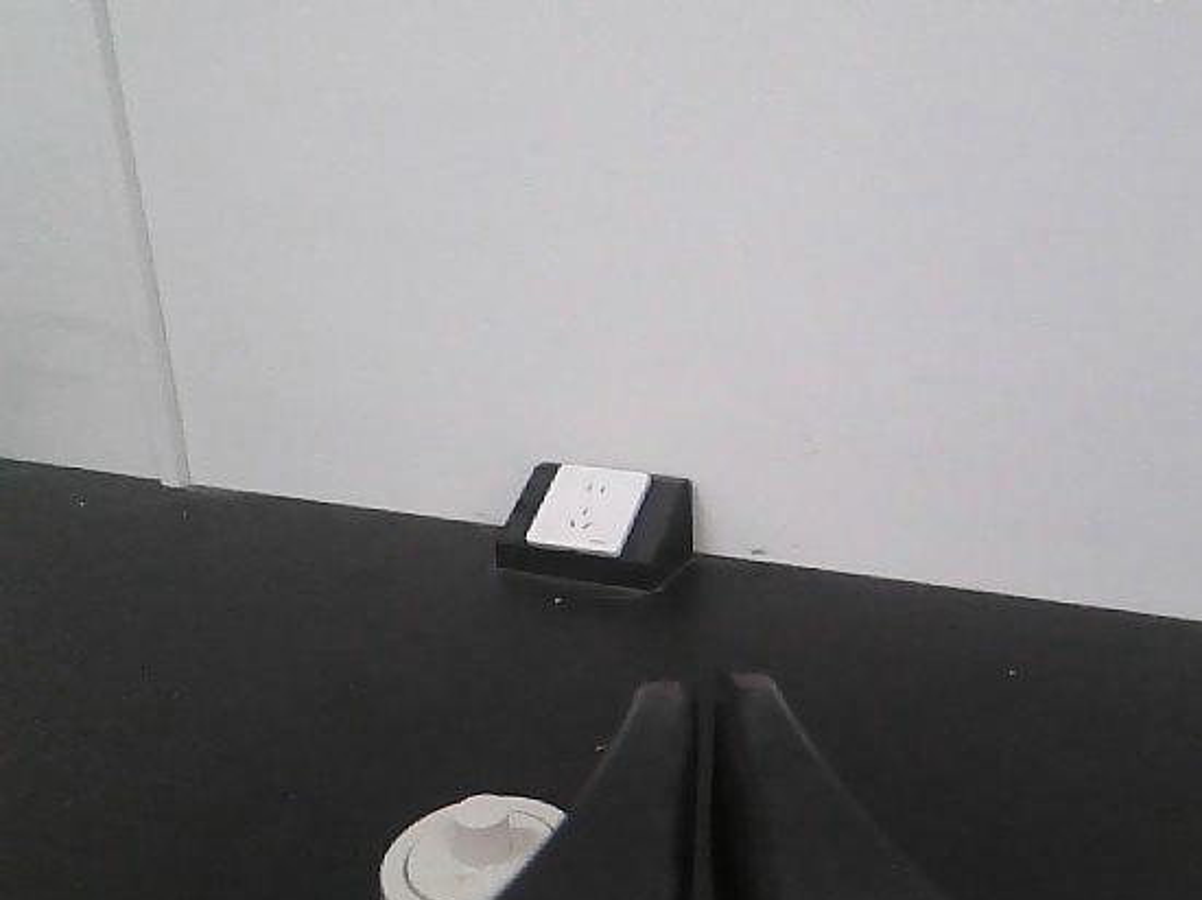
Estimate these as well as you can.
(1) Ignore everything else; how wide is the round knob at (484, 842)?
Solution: 2 centimetres
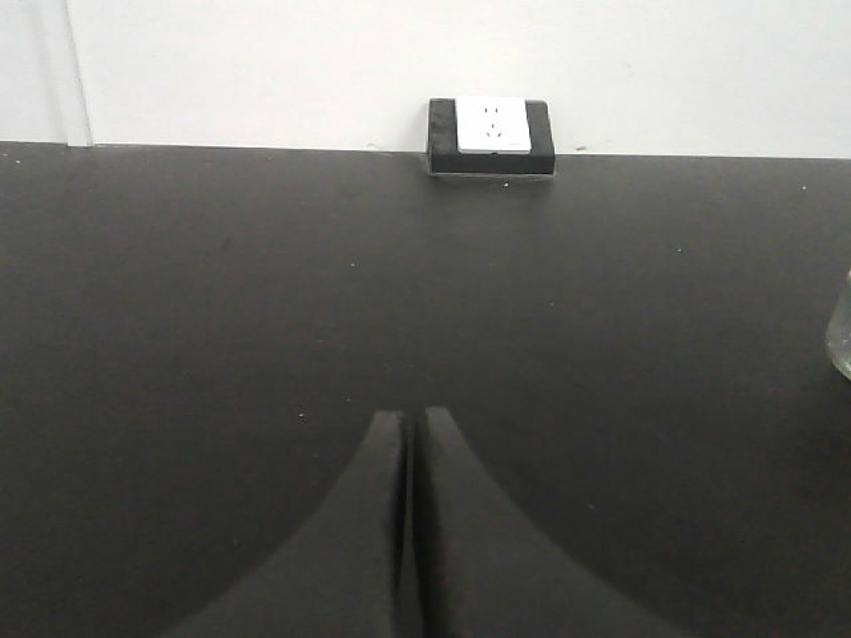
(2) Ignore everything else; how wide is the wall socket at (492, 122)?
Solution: 9 centimetres
